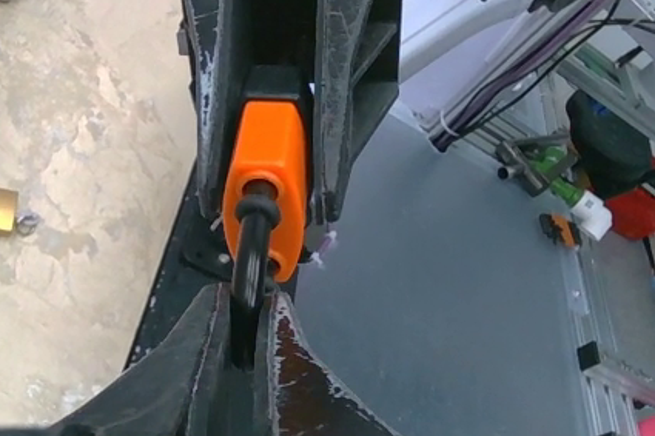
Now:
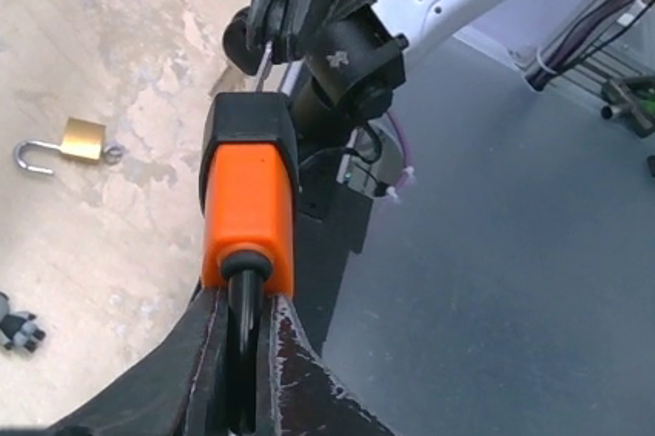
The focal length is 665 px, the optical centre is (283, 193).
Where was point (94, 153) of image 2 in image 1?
[7, 223]
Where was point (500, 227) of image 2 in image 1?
[417, 289]
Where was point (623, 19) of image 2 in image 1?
[517, 87]
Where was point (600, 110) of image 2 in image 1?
[496, 170]
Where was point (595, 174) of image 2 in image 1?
[496, 233]
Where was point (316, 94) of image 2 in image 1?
hidden
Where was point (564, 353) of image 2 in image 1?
[484, 414]
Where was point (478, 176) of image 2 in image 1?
[395, 238]
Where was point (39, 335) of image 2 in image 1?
out of view
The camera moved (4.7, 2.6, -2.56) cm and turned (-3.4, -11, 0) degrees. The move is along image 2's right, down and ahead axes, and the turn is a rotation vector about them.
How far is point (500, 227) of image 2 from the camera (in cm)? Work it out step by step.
Same point in image 1: (417, 289)
Lens distortion: small
Corrected for the turn = (417, 289) rotated by (3.4, 11, 0) degrees = (556, 253)
Disparity in x = 556 − 500 = 56 px
Pixels from centre = 556 − 283 = 273 px
Depth = (focal length × move right − pixels from centre × move ahead) ÷ disparity = (665 × 4.7 − 273 × (-2.56)) ÷ 56 = (3125.5 − (-698.88)) ÷ 56 = 3824.38 ÷ 56 = 68.3 cm
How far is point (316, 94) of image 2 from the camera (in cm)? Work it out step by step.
Same point in image 1: hidden, so can't triangulate
Estimated depth ≈ 58.5 cm
